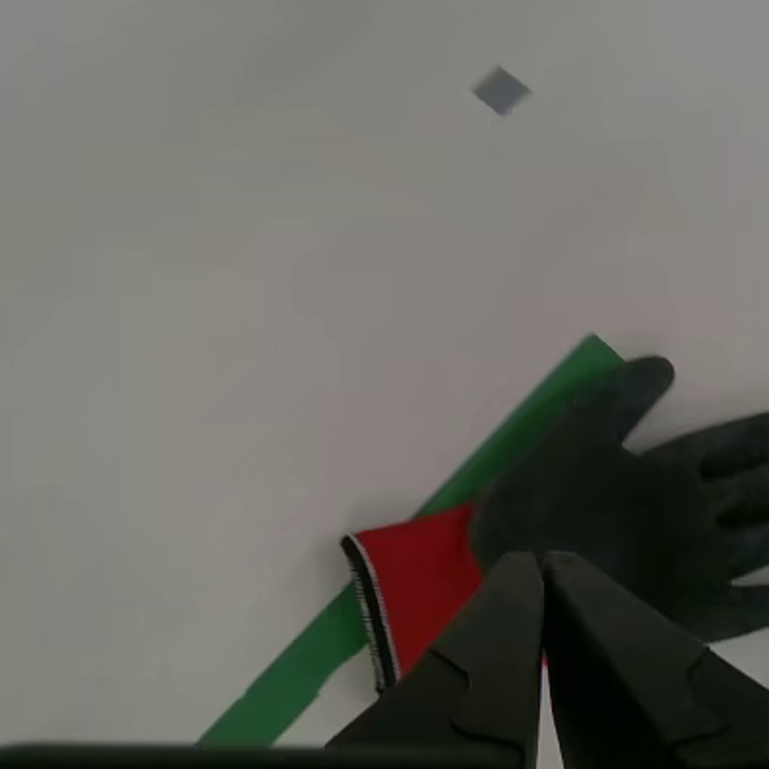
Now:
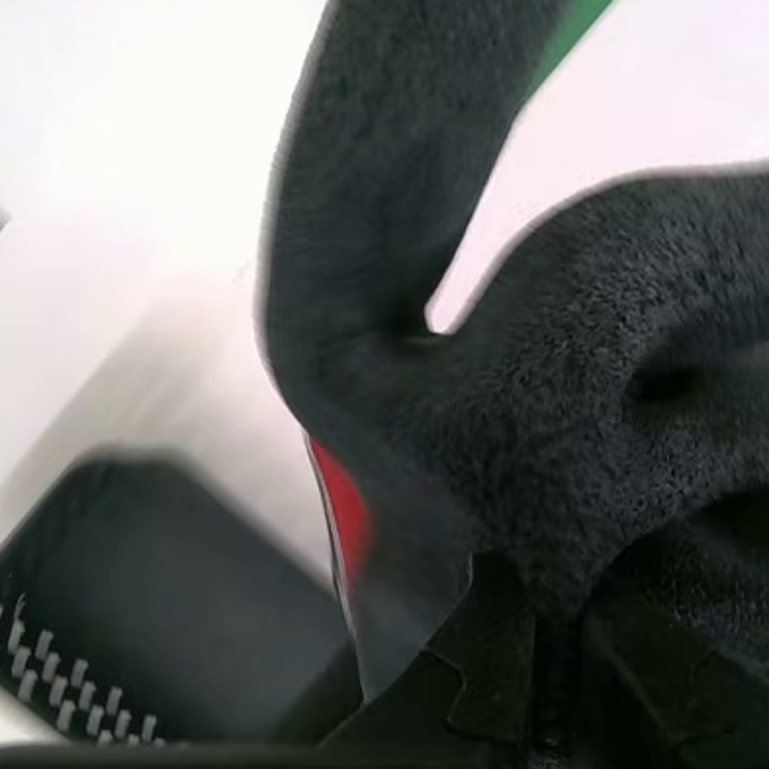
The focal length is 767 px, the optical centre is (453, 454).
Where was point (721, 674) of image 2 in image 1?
on the gripper
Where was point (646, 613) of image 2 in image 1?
on the gripper
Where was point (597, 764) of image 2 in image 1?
on the gripper
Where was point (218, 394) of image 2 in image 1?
out of view
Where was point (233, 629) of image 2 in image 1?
out of view
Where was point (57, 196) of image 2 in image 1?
out of view
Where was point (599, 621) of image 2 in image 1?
on the gripper
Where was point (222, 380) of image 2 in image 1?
out of view
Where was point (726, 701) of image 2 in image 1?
on the gripper
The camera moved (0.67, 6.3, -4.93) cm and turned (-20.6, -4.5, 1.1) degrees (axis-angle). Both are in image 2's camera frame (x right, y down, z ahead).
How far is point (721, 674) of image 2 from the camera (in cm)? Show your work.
Match in image 1: it moves with the camera, so can't triangulate
Depth by eye ≈ 6.8 cm
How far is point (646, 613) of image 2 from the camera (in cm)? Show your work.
Match in image 1: it moves with the camera, so can't triangulate
Depth by eye ≈ 8.1 cm
